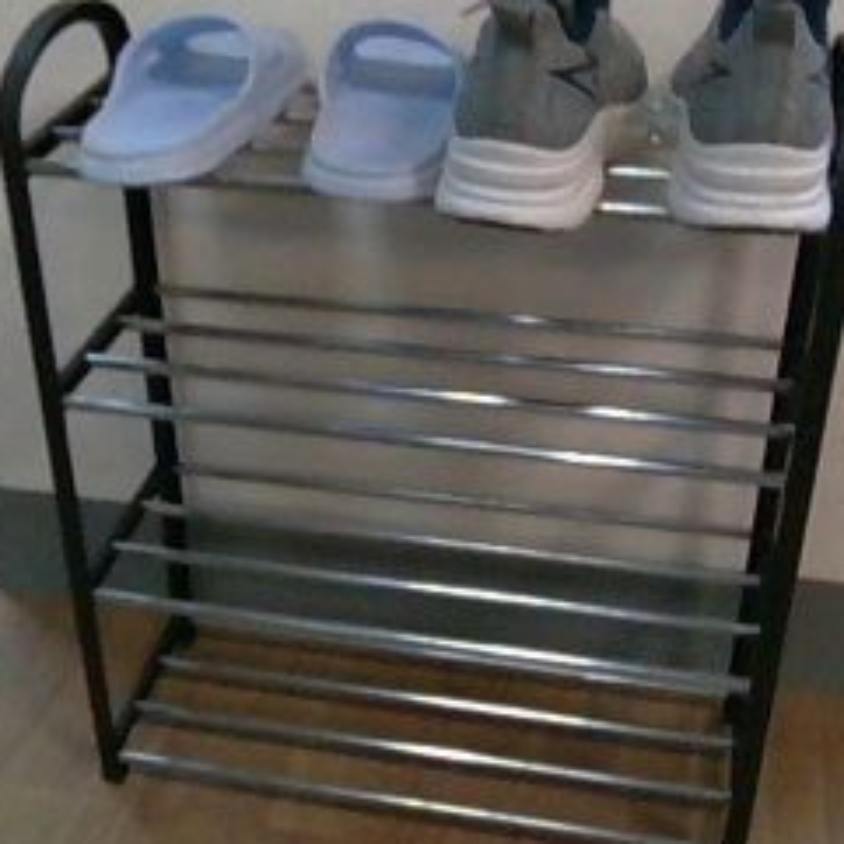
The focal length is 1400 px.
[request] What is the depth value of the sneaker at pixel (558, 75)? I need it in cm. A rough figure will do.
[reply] 75
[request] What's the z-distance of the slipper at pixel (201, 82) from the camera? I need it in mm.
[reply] 863
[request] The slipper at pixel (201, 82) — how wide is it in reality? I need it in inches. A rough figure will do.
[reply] 4
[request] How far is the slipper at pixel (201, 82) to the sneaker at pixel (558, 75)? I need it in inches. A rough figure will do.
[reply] 9
